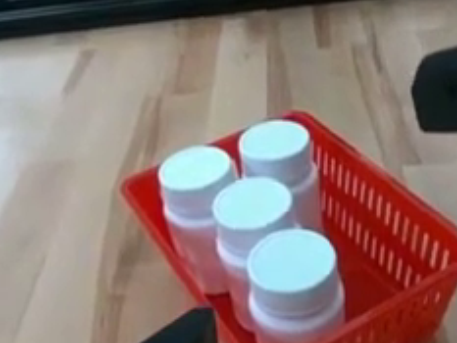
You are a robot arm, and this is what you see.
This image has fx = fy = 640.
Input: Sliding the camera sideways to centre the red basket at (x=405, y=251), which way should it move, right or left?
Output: right
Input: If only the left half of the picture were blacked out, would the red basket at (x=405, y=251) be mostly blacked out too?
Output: no
